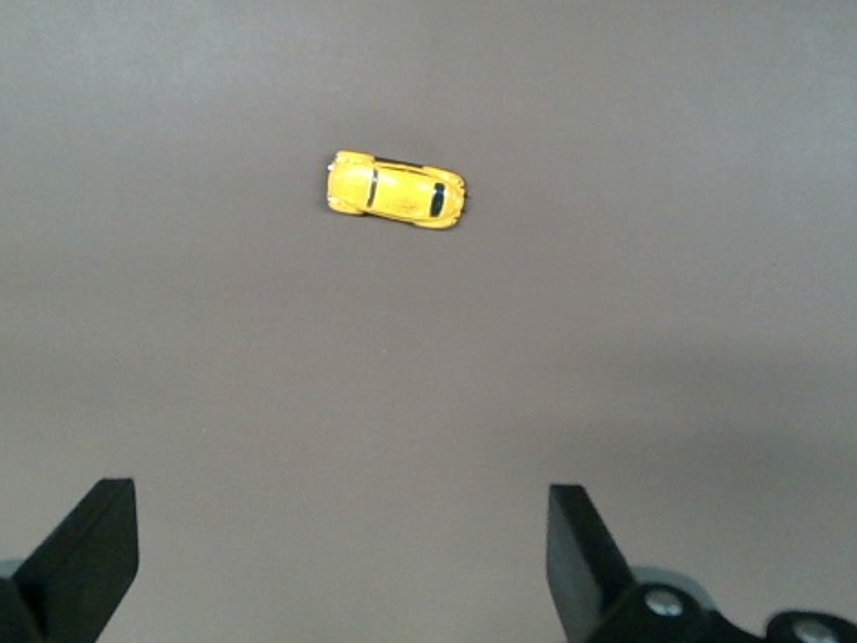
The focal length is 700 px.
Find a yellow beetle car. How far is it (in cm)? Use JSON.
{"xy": [415, 194], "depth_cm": 52.7}
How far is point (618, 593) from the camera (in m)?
0.11
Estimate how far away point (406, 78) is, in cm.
55.2
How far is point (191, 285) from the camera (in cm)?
58.4
